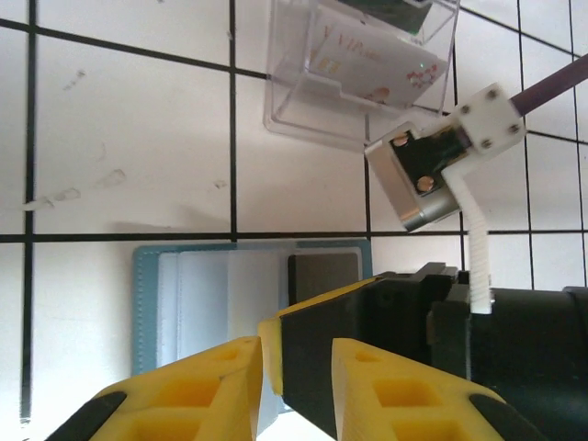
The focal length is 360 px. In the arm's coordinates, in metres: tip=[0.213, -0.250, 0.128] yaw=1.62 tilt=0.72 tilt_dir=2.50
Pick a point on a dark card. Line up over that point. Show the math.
Dark card: pixel (322, 274)
Where the gripper would land: (187, 299)
Offset right in the image: about 0.085 m
Offset up in the image: about 0.011 m
Image right, in the arm's axes = (cos(yaw), sin(yaw)) = (cos(1.62), sin(1.62)) = (-0.049, 0.999)
Image up, in the arm's axes = (-sin(yaw), cos(yaw)) = (-0.999, -0.049)
Move = offset right * image right + offset up * image up = 0.085 * (-0.049, 0.999) + 0.011 * (-0.999, -0.049) = (-0.015, 0.084) m
Goal = tip + move = (0.213, -0.250) + (-0.015, 0.084) = (0.198, -0.166) m
Distance to move = sqrt((-0.015)^2 + 0.084^2) = 0.085 m
Lined up already (within 0.02 m)? 0.085 >= 0.02, so no
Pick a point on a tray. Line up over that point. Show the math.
Tray: pixel (303, 102)
Where the gripper would land: (187, 299)
Offset right in the image: about 0.072 m
Offset up in the image: about 0.124 m
Image right, in the arm's axes = (cos(yaw), sin(yaw)) = (cos(1.62), sin(1.62)) = (-0.049, 0.999)
Image up, in the arm's axes = (-sin(yaw), cos(yaw)) = (-0.999, -0.049)
Move = offset right * image right + offset up * image up = 0.072 * (-0.049, 0.999) + 0.124 * (-0.999, -0.049) = (-0.127, 0.066) m
Goal = tip + move = (0.213, -0.250) + (-0.127, 0.066) = (0.086, -0.184) m
Distance to move = sqrt((-0.127)^2 + 0.066^2) = 0.143 m
Lined up already (within 0.02 m)? 0.143 >= 0.02, so no
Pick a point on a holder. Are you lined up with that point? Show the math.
Holder: pixel (147, 294)
Where the gripper would land: (187, 299)
Offset right in the image: about -0.021 m
Offset up in the image: about 0.003 m
Image right, in the arm's axes = (cos(yaw), sin(yaw)) = (cos(1.62), sin(1.62)) = (-0.049, 0.999)
Image up, in the arm's axes = (-sin(yaw), cos(yaw)) = (-0.999, -0.049)
Move = offset right * image right + offset up * image up = -0.021 * (-0.049, 0.999) + 0.003 * (-0.999, -0.049) = (-0.002, -0.021) m
Goal = tip + move = (0.213, -0.250) + (-0.002, -0.021) = (0.211, -0.271) m
Distance to move = sqrt((-0.002)^2 + (-0.021)^2) = 0.021 m
Lined up (within 0.02 m)? 0.021 >= 0.02, so no
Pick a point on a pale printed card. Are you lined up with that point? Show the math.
Pale printed card: pixel (367, 69)
Where the gripper would land: (187, 299)
Offset right in the image: about 0.096 m
Offset up in the image: about 0.136 m
Image right, in the arm's axes = (cos(yaw), sin(yaw)) = (cos(1.62), sin(1.62)) = (-0.049, 0.999)
Image up, in the arm's axes = (-sin(yaw), cos(yaw)) = (-0.999, -0.049)
Move = offset right * image right + offset up * image up = 0.096 * (-0.049, 0.999) + 0.136 * (-0.999, -0.049) = (-0.141, 0.089) m
Goal = tip + move = (0.213, -0.250) + (-0.141, 0.089) = (0.072, -0.161) m
Distance to move = sqrt((-0.141)^2 + 0.089^2) = 0.167 m
Lined up (within 0.02 m)? 0.167 >= 0.02, so no
